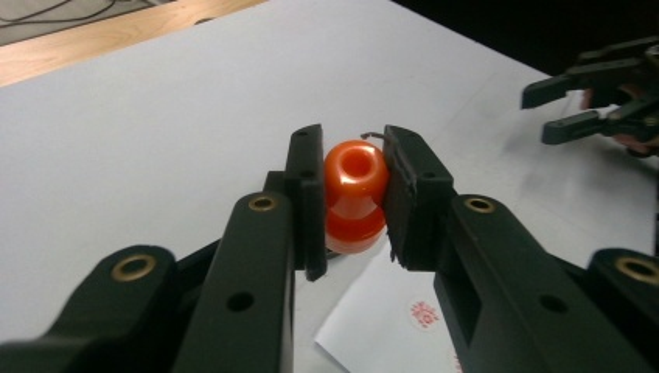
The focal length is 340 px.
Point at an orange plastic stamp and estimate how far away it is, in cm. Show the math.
Location: (355, 167)
Edges: (356, 140), (356, 252)
Apparent size = 252 − 140 = 112 px
True size ≈ 3.7 cm
Depth = focal length × true size ÷ apparent size = 340 × 3.7 ÷ 112 = 11.2 cm
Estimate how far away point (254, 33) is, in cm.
39.4
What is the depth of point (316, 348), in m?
0.190
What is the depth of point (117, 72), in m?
0.311
